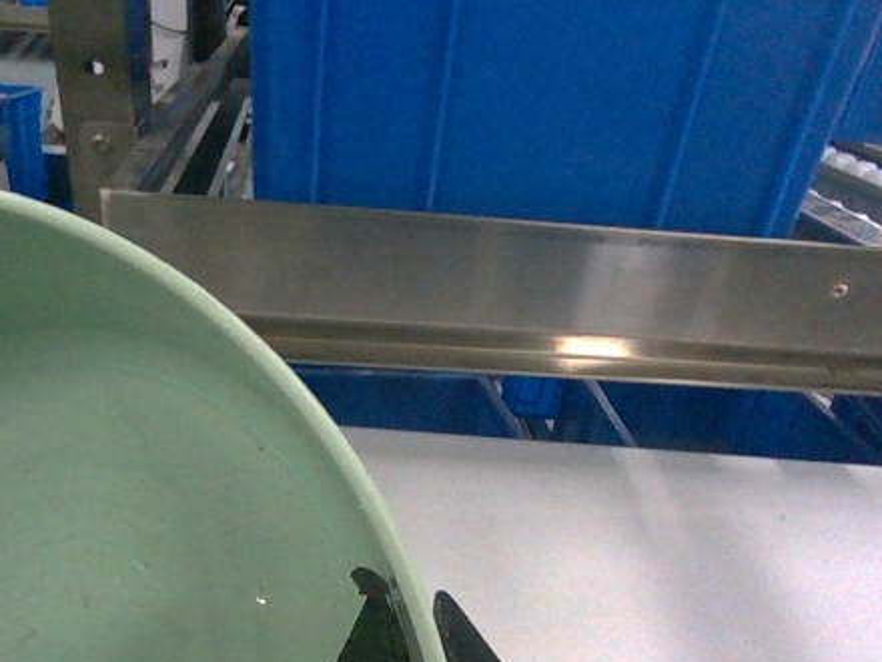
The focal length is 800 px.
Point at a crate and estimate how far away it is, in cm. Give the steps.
Location: (598, 79)
Edge pixels: (255, 85), (852, 85)
Span in the image = 852 − 255 = 597 px
True span ≈ 32.6 cm
Depth = focal length × true span ÷ span in the image = 800 × 32.6 ÷ 597 = 43.7 cm
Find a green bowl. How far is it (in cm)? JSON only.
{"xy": [25, 526], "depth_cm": 11.7}
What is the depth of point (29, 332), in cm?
10.4
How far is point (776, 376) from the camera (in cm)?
54.8
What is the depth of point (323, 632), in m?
0.101
